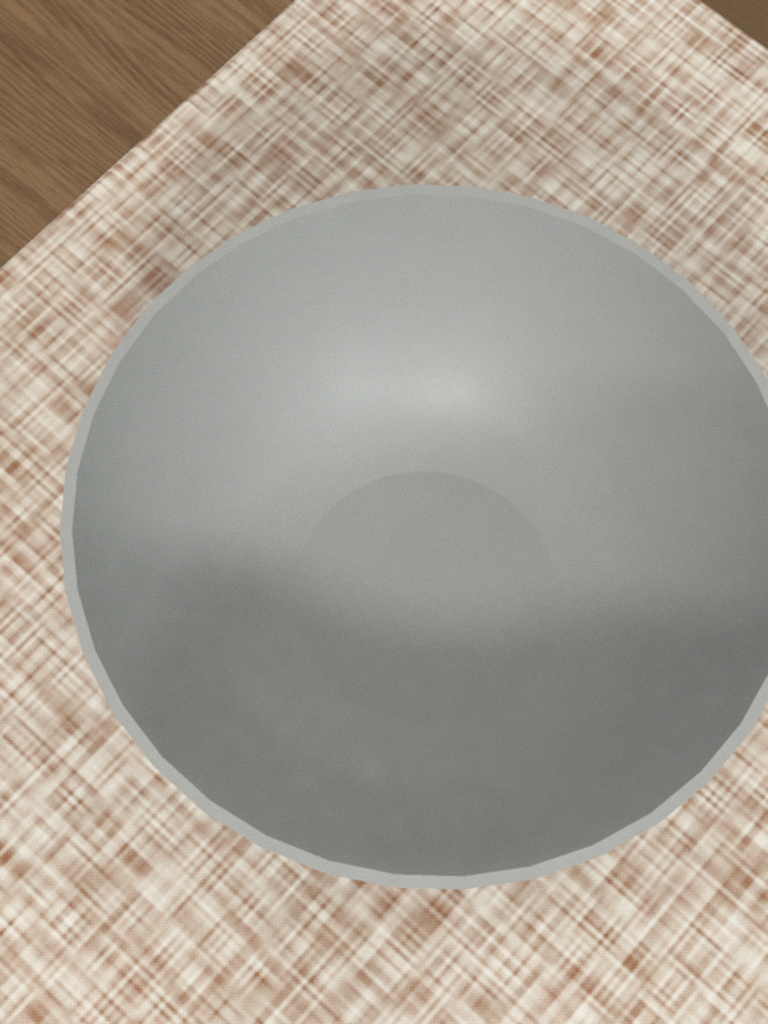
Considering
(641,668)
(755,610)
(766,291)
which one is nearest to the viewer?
(755,610)

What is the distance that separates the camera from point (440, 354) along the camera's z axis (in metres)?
0.510

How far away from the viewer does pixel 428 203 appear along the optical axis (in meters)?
0.473

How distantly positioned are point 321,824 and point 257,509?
0.328 ft

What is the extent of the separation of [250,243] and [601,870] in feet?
0.636

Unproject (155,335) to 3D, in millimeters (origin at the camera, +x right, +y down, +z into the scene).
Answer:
(-60, -46, 462)

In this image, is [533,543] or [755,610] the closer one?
[755,610]

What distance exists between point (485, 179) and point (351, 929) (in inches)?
9.24

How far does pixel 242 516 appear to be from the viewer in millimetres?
502

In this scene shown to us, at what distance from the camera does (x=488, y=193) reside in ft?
1.543

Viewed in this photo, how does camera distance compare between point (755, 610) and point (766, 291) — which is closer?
point (755, 610)

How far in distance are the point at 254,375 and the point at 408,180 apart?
0.098m

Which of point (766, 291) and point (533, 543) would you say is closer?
point (533, 543)

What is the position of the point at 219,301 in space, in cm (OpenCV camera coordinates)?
(-4.4, -5.7, 47.5)

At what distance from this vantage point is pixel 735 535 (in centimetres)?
47.0

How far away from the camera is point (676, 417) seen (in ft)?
1.592

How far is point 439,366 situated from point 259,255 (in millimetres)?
69

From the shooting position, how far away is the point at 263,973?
1.544 ft

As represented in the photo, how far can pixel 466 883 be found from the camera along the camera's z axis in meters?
0.408

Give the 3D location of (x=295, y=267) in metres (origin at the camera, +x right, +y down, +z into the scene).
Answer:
(-0.024, -0.067, 0.482)

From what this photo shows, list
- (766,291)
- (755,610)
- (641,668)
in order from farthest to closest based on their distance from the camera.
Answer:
(766,291), (641,668), (755,610)

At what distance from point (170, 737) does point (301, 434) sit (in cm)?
10.9

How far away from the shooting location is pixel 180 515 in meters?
0.487
